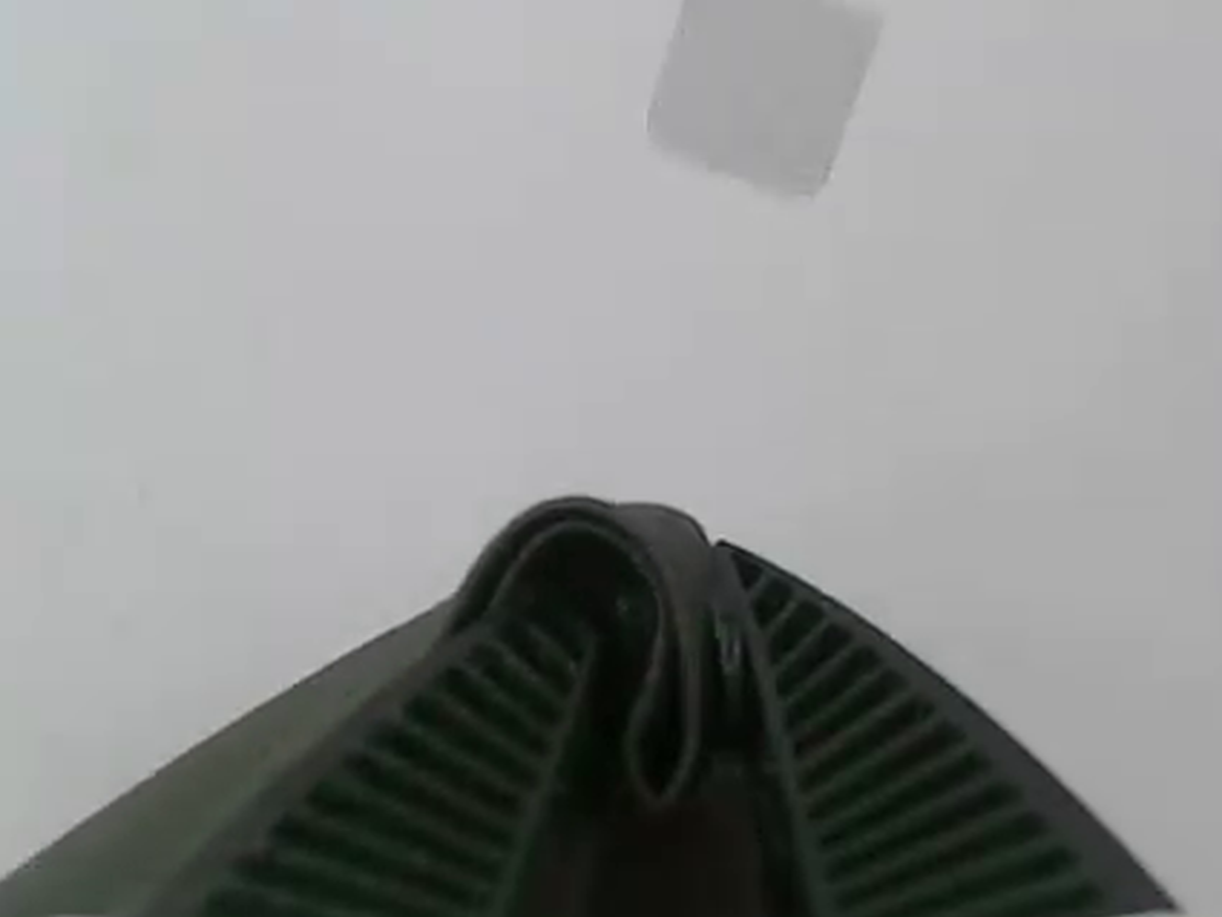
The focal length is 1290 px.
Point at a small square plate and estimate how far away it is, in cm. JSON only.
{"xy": [760, 76], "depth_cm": 38.5}
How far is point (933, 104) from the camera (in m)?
0.391
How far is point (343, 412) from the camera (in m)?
0.418
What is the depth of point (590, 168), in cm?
39.3
